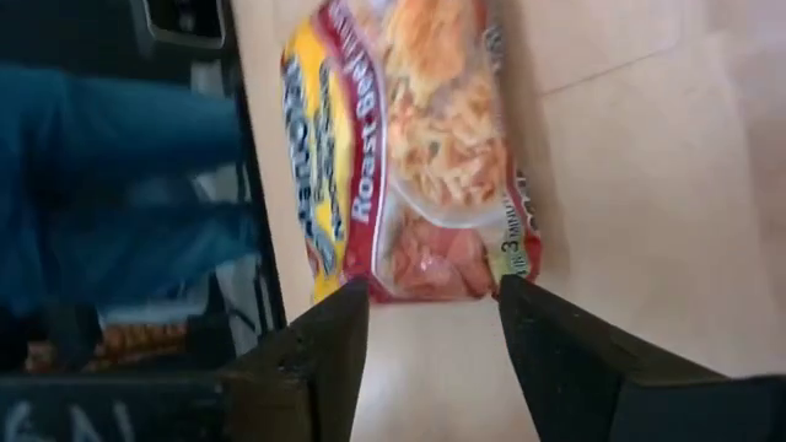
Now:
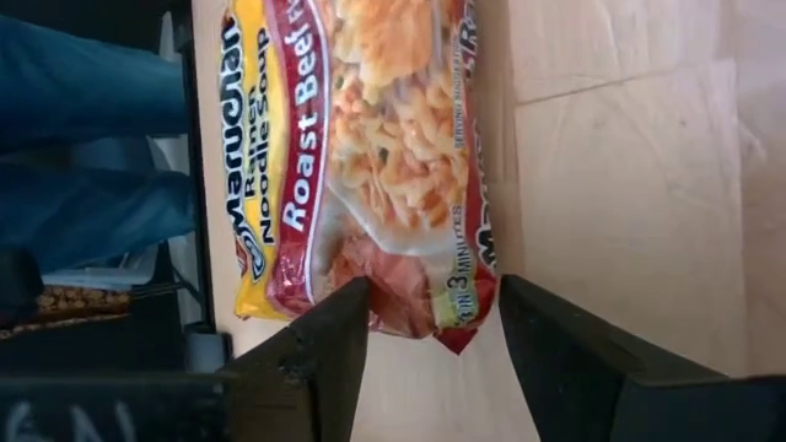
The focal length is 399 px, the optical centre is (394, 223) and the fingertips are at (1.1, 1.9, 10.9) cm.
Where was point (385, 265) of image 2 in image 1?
[442, 241]
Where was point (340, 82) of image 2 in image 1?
[394, 94]
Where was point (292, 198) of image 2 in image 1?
[358, 195]
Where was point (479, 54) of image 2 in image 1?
[505, 57]
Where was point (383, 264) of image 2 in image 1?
[440, 240]
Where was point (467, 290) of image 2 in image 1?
[519, 252]
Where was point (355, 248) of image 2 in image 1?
[412, 232]
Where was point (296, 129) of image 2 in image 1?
[359, 138]
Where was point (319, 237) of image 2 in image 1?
[384, 224]
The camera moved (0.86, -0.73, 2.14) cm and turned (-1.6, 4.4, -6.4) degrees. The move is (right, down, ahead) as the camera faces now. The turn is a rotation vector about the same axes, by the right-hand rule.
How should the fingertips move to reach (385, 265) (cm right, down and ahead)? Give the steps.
Match in image 1: (442, 241)
Lens distortion: small
Without the rotation = (442, 241) rotated by (1.6, -4.4, 6.4) degrees = (410, 233)
Disparity in y = 233 - 265 = -32 px
Pixels from centre = 233 - 223 = 10 px
Depth = (focal length · move down - pixels from centre · move ahead) / disparity = (399 · (-0.73) - 10 · 2.14) / (-32) = (-291.27 - 21.4) / (-32) = -312.67 / (-32) = 9.8 cm
Right of the camera = (x - centre x) · depth / focal length = (385 - 394) · 9.8 / 399 = -0.2 cm
Down from the camera = (y - centre y) · depth / focal length = (265 - 223) · 9.8 / 399 = 1.0 cm
Offset = (right, down, depth) - fingertips = (-0.2, 1.0, 9.8) - (1.1, 1.9, 10.9) = (-1.3, -0.9, -1.1) cm
Is that point where the fingertips would close? maybe
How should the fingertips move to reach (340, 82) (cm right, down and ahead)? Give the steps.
Match in image 1: (394, 94)
Lens distortion: small
Without the rotation = (394, 94) rotated by (1.6, -4.4, 6.4) degrees = (378, 80)
Disparity in x = 378 - 340 = 38 px
Pixels from centre = 378 - 394 = -16 px
Depth = (focal length · move right - pixels from centre · move ahead) / disparity = (399 · 0.86 - (-16) · 2.14) / 38 = (343.14 - (-34.24)) / 38 = 377.38 / 38 = 9.9 cm
Right of the camera = (x - centre x) · depth / focal length = (340 - 394) · 9.9 / 399 = -1.3 cm
Down from the camera = (y - centre y) · depth / focal length = (82 - 223) · 9.9 / 399 = -3.5 cm
Offset = (right, down, depth) - fingertips = (-1.3, -3.5, 9.9) - (1.1, 1.9, 10.9) = (-2.4, -5.4, -1.0) cm
Is that point where the fingertips would close? no
